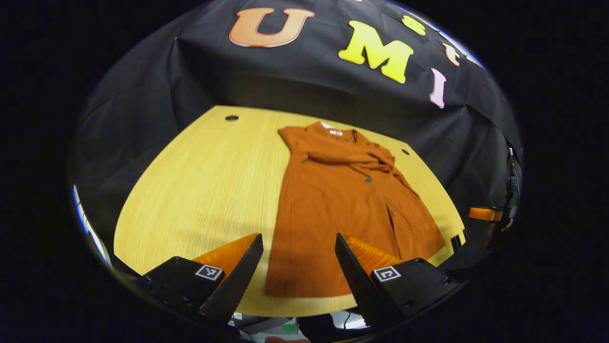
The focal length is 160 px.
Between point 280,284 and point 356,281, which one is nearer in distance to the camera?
point 356,281

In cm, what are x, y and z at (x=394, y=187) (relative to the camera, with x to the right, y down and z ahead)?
(26.2, 4.5, 38.1)

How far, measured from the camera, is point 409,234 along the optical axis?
26.8 centimetres

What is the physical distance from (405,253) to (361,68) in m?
0.720

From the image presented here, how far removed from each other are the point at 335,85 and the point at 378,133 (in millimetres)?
385

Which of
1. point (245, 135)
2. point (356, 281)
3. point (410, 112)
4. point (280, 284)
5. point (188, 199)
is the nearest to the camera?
point (356, 281)

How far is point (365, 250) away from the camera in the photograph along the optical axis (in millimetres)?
106

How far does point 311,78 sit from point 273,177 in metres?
0.478

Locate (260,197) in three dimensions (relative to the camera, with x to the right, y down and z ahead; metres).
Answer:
(-0.078, 0.048, 0.266)

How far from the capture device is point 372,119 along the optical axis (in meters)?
0.657

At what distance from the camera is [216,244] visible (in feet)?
0.580

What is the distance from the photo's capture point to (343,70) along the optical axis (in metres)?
0.460

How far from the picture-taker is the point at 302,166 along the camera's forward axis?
1.124ft

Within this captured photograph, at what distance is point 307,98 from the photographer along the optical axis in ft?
1.854

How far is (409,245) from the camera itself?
246 mm

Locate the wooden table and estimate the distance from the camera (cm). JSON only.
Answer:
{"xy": [200, 190], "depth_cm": 23.3}

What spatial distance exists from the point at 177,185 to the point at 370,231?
393 millimetres

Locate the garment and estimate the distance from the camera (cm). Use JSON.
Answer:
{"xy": [347, 209], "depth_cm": 28.9}

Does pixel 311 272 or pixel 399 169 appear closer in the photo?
pixel 311 272
